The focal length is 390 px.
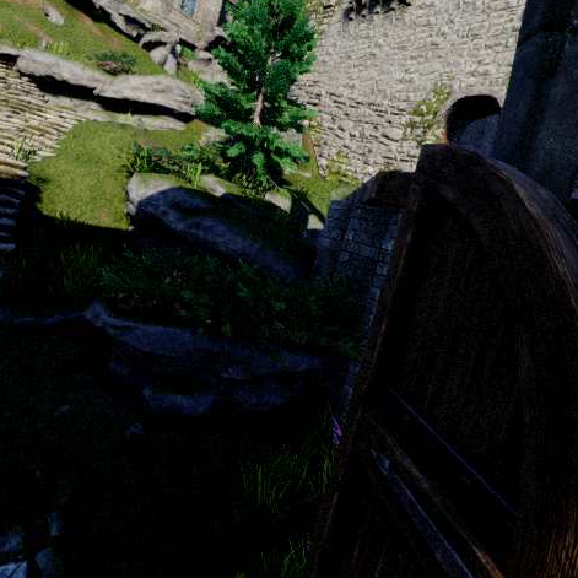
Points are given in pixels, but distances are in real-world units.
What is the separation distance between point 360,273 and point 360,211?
40.0 inches

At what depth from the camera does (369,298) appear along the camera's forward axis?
5.71 m

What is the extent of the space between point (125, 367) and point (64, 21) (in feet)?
80.9

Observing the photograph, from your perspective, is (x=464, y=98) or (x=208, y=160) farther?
(x=464, y=98)

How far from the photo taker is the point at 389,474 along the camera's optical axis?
167 cm

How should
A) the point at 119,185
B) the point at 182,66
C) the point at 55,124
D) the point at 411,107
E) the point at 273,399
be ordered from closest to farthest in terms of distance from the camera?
the point at 273,399
the point at 119,185
the point at 55,124
the point at 411,107
the point at 182,66

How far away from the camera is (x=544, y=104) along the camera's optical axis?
1920mm

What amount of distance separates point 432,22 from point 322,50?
7.00 m

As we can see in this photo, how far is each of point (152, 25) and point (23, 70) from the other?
65.0 feet

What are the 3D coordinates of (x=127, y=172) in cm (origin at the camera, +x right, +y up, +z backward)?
(-469, 343, -1146)

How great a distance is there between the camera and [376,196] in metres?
5.18

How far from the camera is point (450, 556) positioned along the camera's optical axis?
1260 mm

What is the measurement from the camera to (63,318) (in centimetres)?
684

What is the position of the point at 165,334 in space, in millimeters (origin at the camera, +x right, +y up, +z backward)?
(-1726, -615, -5695)

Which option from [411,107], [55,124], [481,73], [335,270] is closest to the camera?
[335,270]

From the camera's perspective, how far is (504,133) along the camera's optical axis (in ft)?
6.91

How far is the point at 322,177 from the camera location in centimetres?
1918

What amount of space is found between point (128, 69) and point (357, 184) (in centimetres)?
1105

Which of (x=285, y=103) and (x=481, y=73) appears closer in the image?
(x=285, y=103)

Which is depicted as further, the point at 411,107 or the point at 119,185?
the point at 411,107

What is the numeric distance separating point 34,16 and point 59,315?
21.8 meters

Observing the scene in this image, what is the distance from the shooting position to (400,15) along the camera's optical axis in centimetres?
1791

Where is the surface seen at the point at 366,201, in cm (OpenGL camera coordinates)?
(118, 133, -580)
